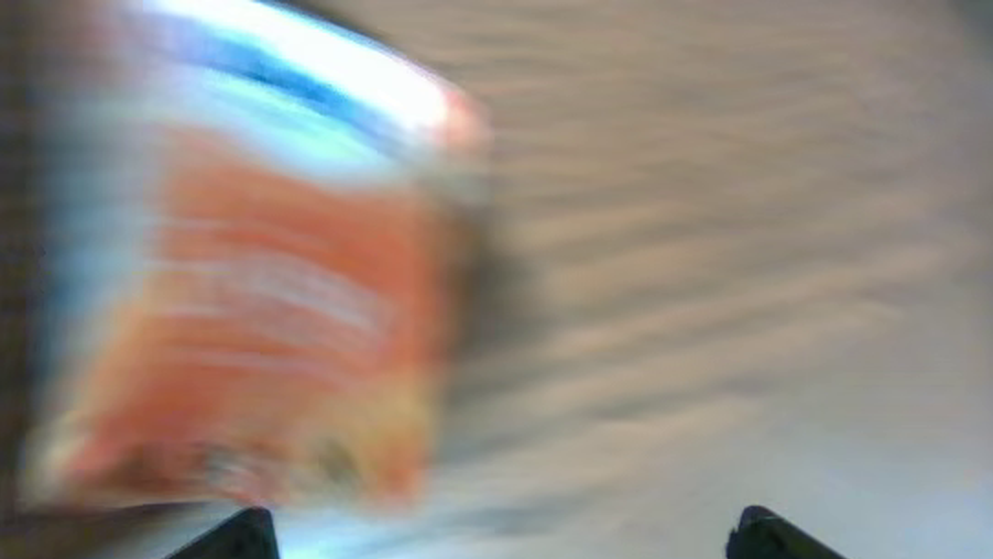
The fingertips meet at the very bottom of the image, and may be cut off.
Measured against the claw, the packet at (x=261, y=184) lies left.
Looking down the gripper's axis, the fingertips are behind the packet at (x=261, y=184) by forty millimetres.
